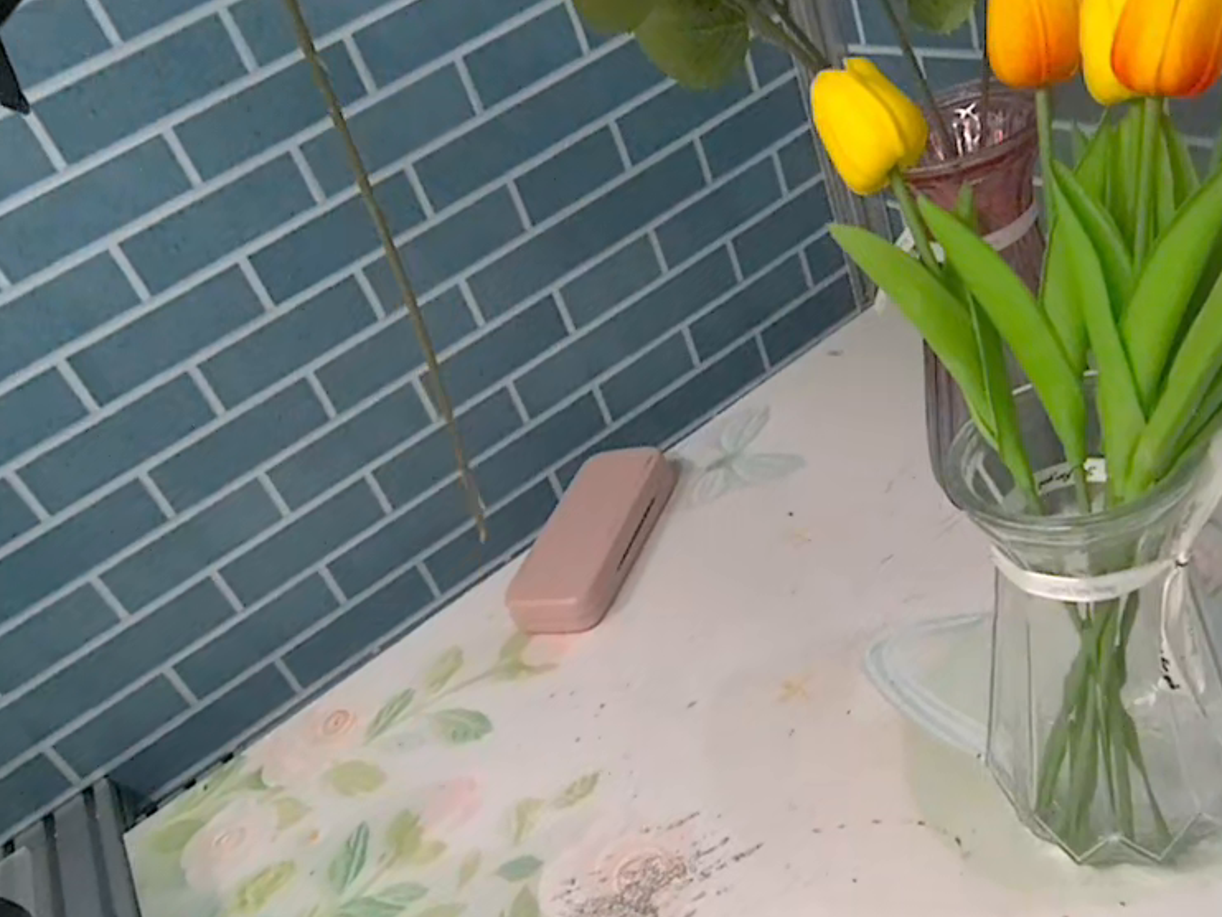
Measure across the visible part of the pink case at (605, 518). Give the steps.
True size ≈ 15.7 cm
Edges: (536, 632), (649, 448)
Size in the image = sqrt((649 - 536)^2 + (632 - 448)^2) = 216 px
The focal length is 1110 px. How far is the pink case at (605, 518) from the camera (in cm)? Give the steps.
Distance from the camera = focal length * true size / size in the image = 1110 * 15.7 / 216 = 80.7 cm
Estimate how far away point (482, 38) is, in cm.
74.5
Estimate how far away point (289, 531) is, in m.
0.807
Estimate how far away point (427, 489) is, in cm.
84.8
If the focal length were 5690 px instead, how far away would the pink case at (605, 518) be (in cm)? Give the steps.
Distance from the camera = focal length * true size / size in the image = 5690 * 15.7 / 216 = 413.6 cm
